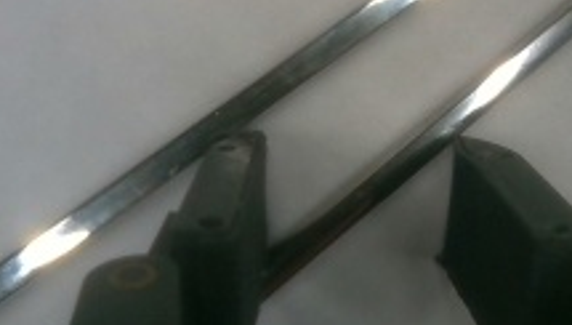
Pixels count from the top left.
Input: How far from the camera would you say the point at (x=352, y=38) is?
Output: The camera is 10.4 cm from the point at (x=352, y=38).
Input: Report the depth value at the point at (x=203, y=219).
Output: That's 7.0 cm.
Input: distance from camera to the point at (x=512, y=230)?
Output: 7.2 cm.
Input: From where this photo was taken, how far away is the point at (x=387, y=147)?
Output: The camera is 10.7 cm from the point at (x=387, y=147).
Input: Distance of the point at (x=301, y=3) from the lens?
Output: Somewhere near 10.4 cm.
